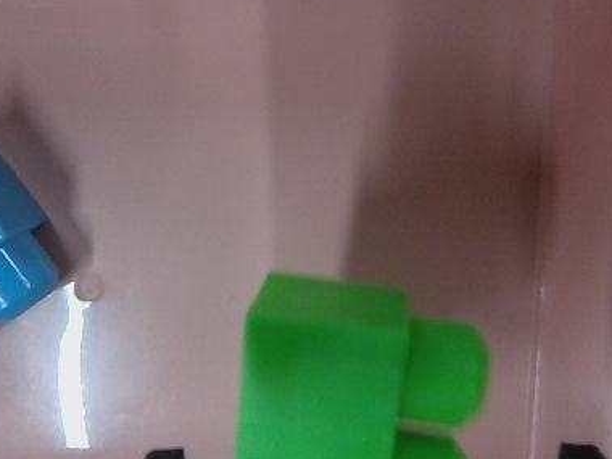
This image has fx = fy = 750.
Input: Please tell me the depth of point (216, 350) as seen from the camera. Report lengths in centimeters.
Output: 26.3 centimeters
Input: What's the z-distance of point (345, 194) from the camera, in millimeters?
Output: 252 millimeters
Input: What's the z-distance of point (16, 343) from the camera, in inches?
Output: 10.5 inches
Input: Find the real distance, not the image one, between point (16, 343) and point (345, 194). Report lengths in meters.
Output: 0.127 meters
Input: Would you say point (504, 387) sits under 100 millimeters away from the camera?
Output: nope
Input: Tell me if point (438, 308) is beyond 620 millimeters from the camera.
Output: nope
